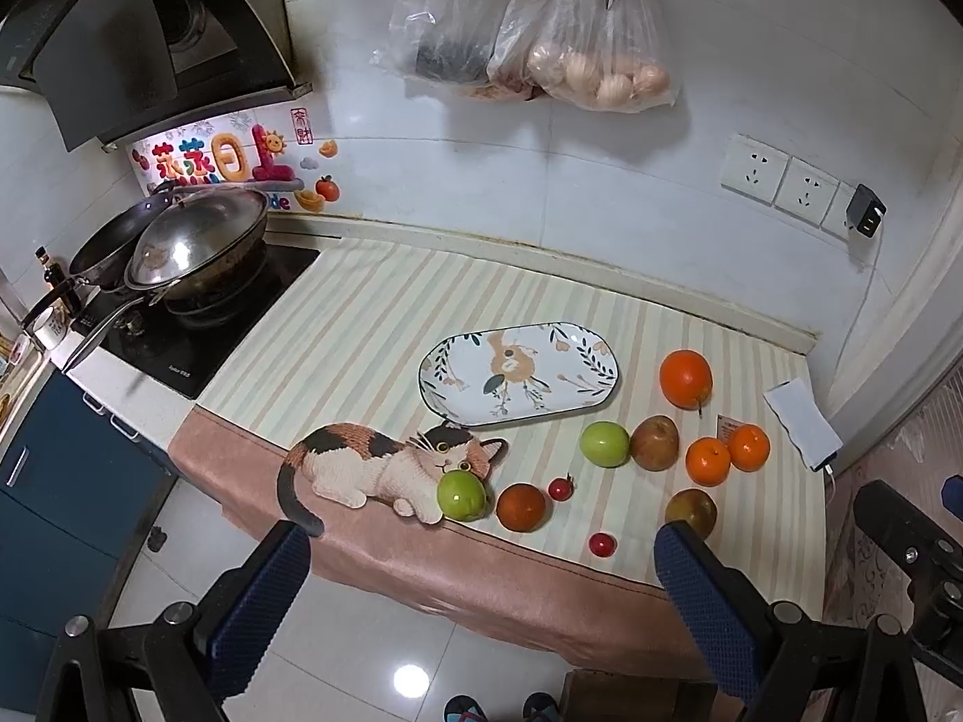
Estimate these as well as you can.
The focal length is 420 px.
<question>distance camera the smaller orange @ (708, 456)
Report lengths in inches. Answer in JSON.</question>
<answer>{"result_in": 18.4}</answer>
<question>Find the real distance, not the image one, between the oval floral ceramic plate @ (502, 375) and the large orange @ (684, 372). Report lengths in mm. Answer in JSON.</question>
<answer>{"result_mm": 256}</answer>
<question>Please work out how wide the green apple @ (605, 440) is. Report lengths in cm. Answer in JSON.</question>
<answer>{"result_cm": 6.2}</answer>
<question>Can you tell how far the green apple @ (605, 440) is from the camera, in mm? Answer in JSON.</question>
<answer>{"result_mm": 484}</answer>
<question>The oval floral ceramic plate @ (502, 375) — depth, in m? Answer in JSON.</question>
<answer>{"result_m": 0.588}</answer>
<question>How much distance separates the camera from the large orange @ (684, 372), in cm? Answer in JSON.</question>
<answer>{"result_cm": 52.5}</answer>
